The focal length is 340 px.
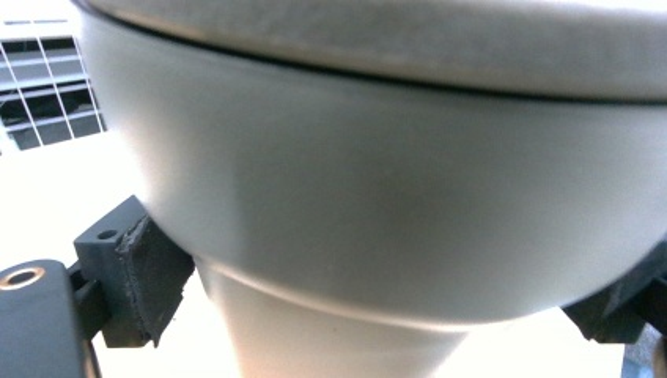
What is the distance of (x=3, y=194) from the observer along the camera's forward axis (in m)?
0.320

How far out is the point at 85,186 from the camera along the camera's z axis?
1.121 ft

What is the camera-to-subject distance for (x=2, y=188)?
0.327 m

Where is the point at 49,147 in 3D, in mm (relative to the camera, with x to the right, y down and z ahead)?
(-334, -50, 398)

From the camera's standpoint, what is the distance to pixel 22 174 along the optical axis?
1.144 ft

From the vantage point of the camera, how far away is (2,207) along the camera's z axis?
0.305 m

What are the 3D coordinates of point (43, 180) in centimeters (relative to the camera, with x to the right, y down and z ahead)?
(-29.5, -0.9, 34.4)

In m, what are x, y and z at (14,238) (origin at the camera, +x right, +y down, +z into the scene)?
(-0.257, 0.040, 0.274)

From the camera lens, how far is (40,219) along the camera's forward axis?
0.969 ft

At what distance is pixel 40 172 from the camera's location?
1.164 feet

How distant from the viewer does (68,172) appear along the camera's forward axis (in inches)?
14.18

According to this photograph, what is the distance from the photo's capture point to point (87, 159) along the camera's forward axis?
0.383 metres
